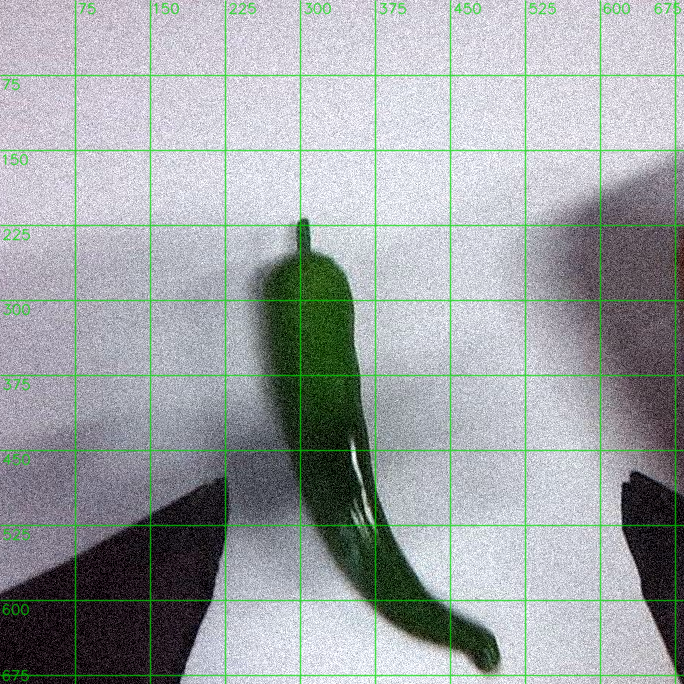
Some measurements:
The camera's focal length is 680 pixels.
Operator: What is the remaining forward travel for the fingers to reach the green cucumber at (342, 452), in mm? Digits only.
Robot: 94
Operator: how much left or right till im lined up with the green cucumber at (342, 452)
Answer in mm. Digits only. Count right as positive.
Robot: -29
